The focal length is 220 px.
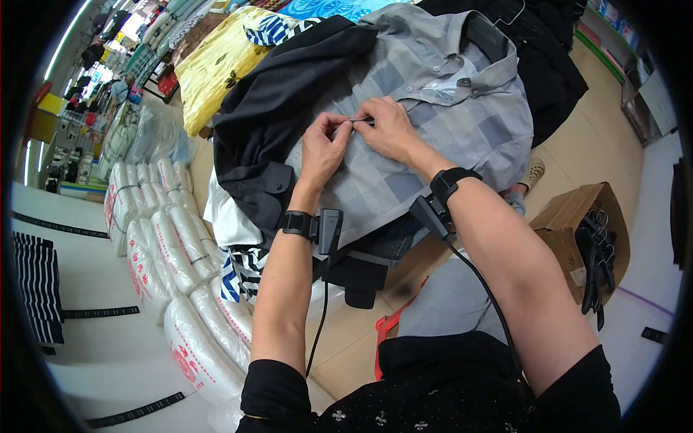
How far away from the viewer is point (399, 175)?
0.382 meters

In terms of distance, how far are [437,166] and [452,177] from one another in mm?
28

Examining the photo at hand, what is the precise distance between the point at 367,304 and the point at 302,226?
1.134 ft

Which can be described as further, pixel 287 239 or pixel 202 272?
pixel 202 272

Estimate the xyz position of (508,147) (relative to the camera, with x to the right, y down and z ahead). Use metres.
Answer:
(0.277, -0.116, 0.301)

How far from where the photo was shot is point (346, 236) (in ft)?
1.511

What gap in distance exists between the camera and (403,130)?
311 mm

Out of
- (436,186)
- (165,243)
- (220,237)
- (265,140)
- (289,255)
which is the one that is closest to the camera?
(436,186)

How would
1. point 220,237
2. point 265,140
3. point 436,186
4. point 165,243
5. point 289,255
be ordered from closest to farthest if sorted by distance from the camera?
point 436,186 < point 289,255 < point 265,140 < point 220,237 < point 165,243

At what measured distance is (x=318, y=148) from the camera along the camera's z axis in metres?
0.348

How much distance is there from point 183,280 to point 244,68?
3.465ft

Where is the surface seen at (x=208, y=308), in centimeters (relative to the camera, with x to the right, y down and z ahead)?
(-74.5, 50.1, 91.9)

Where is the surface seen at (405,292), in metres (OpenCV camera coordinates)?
(0.270, 0.385, 1.012)

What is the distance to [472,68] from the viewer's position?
296mm

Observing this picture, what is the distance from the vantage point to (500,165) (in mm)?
327

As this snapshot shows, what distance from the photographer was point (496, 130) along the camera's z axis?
30.3cm

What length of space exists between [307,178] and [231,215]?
0.226 m

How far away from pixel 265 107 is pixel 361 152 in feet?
0.623

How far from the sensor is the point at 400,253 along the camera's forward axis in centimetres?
49.0

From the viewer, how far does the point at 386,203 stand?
1.290 ft

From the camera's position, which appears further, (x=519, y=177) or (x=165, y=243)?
(x=165, y=243)

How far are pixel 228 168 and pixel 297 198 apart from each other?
0.190 m

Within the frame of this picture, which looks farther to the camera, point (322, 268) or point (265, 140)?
point (322, 268)
